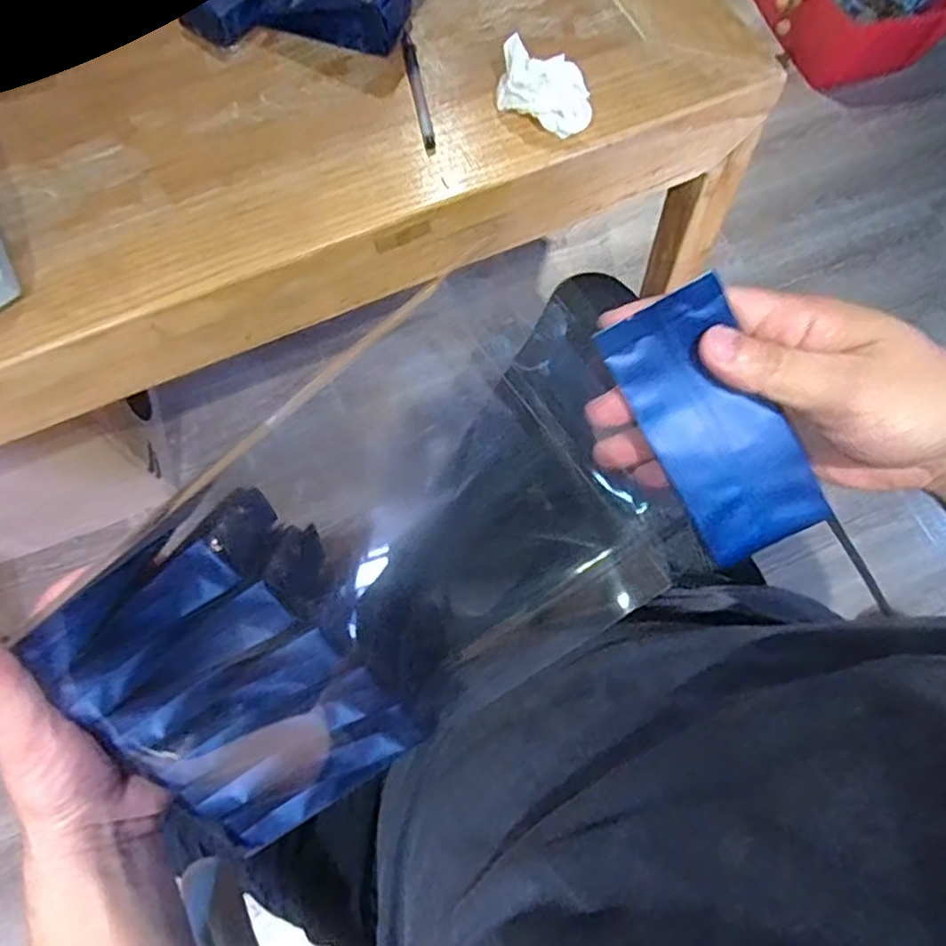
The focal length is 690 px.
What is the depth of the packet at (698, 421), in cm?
30.0
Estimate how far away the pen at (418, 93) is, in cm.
58.2
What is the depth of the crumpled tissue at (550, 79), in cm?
55.9
